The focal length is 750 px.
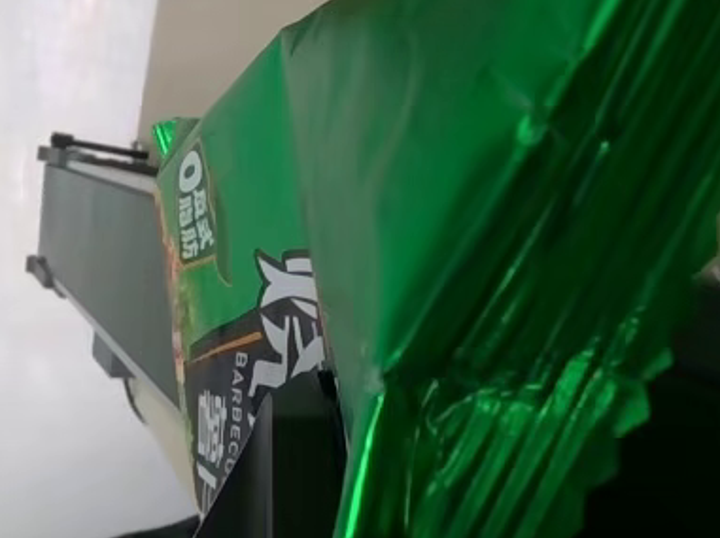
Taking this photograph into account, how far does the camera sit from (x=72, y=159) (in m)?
0.563

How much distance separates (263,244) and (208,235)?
23 millimetres

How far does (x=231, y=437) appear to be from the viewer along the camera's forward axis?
11.6cm

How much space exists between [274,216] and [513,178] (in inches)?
2.32

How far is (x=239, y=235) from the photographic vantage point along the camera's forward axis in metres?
0.122

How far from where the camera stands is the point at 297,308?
105 mm

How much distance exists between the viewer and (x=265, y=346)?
11.2 cm

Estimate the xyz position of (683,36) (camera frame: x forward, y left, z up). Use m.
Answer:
(0.056, -0.022, 0.016)

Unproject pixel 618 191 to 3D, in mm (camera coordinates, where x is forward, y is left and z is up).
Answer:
(58, -19, 6)

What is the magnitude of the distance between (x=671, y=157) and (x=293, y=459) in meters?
0.041

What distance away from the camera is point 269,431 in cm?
7.3

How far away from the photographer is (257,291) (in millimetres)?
116

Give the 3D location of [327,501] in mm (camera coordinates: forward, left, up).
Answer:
(67, 3, -21)

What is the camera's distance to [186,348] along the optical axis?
0.458 feet

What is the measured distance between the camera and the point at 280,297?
0.358ft
